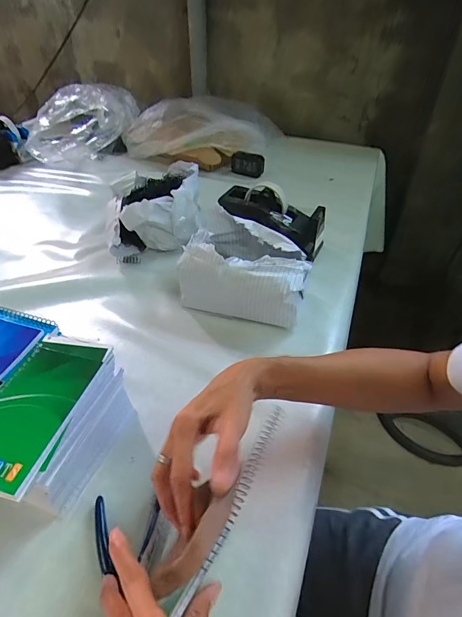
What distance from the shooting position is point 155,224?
67.2 centimetres

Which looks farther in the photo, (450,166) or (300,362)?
(450,166)

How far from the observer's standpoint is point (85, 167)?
1061 millimetres

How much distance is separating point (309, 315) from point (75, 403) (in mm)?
372

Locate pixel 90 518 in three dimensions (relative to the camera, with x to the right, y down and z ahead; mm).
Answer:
(-142, 212, 363)

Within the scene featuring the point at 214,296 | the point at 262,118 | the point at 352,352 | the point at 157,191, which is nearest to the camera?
the point at 352,352

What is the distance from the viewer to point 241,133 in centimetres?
103.5

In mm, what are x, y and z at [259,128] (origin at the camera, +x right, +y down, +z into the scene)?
(87, -556, 1111)

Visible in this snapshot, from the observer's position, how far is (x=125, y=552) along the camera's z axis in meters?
0.265

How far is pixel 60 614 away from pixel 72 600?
12 mm

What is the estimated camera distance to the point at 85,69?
1448mm

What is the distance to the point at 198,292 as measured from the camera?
1.851 feet

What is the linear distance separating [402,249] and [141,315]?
1.185 meters

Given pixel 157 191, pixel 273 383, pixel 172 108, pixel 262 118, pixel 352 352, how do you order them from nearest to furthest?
pixel 273 383, pixel 352 352, pixel 157 191, pixel 172 108, pixel 262 118

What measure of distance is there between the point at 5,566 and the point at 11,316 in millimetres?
252

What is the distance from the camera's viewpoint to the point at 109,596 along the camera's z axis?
267 millimetres

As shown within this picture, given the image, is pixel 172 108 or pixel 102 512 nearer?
pixel 102 512

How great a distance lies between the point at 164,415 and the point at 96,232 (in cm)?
48.3

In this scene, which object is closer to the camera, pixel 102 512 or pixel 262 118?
pixel 102 512

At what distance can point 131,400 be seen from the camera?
0.460 m

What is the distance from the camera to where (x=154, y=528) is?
342mm

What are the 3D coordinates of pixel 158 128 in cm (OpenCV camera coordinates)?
(-20.1, -49.7, 99.2)

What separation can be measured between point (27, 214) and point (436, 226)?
1330 mm
